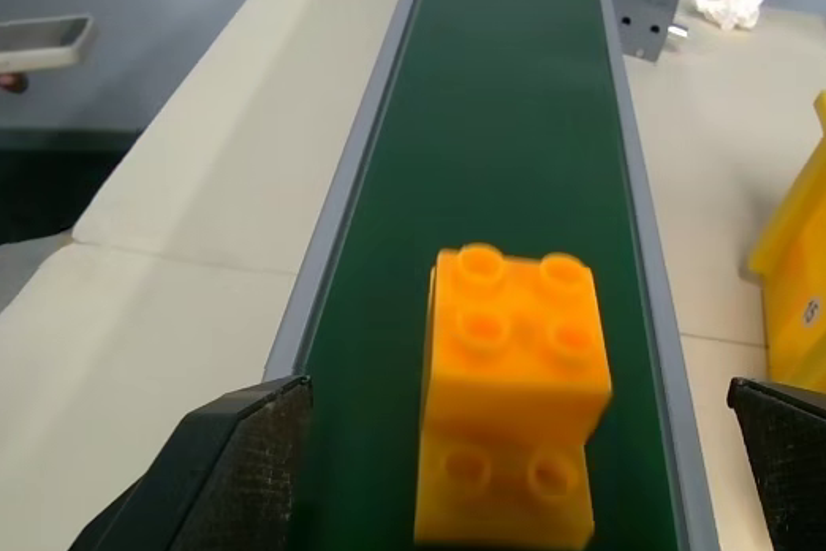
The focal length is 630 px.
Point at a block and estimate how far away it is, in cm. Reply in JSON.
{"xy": [513, 391], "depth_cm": 9.8}
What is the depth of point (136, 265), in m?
0.246
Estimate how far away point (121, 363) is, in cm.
21.4
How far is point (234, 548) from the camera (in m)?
0.069
